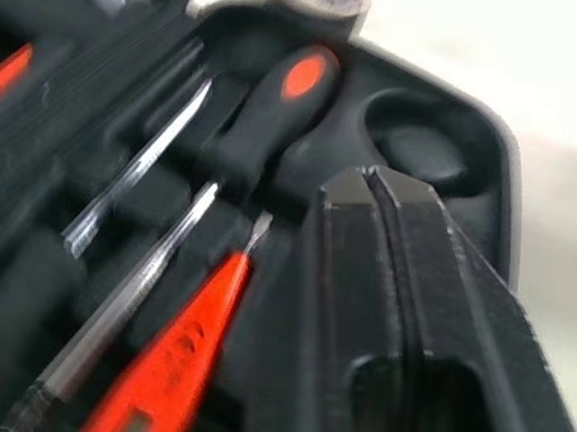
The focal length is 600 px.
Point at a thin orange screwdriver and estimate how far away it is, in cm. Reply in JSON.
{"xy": [147, 390], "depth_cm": 13.1}
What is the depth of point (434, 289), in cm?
6.4
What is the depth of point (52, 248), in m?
0.156
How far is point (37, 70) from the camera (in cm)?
19.3
